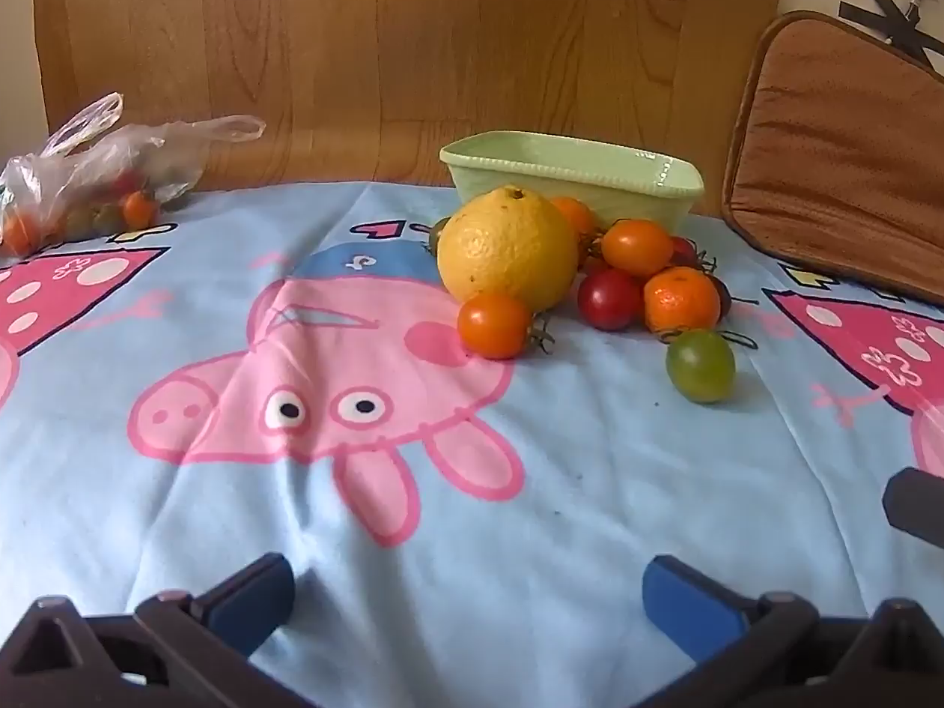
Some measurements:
How wide do my fingers need to spread to hold the large yellow citrus at pixel x=505, y=243?
2.5 inches.
Estimate depth: the red cherry tomato at pixel x=609, y=297.
9.7 inches.
Ignore everything else; how wide is the orange tomato at pixel x=492, y=324?
1.2 inches.
What depth would a depth sensor at the camera report for the orange tomato at pixel x=492, y=324?
8.8 inches.
Compute the depth of the green tomato at pixel x=701, y=365 in camera coordinates.
8.2 inches.
Report the depth value at the large yellow citrus at pixel x=505, y=243.
9.1 inches.
How far is the brown cushion from me, looking through this camera?
16.4 inches.
